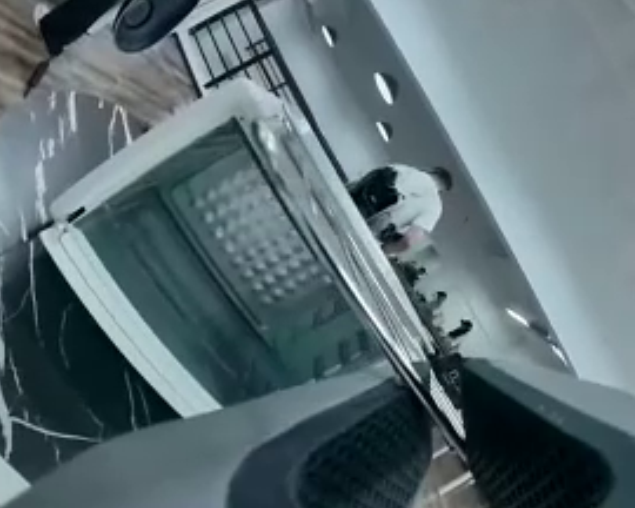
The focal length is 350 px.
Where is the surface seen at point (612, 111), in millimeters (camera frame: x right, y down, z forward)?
(2708, -1303, 2365)

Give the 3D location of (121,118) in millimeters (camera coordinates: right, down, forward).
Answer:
(-357, -220, 604)

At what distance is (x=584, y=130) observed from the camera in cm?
275.4

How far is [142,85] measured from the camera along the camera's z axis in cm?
241.8

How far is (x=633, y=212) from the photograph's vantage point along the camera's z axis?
2.717 metres

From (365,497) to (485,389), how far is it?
4.4cm

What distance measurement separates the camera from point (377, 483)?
0.094 metres

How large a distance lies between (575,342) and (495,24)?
150.52 inches

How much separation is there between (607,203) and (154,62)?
15.137 ft

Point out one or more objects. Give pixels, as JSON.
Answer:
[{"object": "rack", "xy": [363, 281]}]

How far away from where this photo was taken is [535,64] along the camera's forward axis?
285.1 centimetres

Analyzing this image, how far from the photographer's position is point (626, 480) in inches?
1.65

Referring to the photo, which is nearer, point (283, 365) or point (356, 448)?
point (356, 448)

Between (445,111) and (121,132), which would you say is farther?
(445,111)

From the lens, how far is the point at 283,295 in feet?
2.125

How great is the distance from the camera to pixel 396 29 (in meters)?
3.308

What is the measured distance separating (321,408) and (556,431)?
55mm
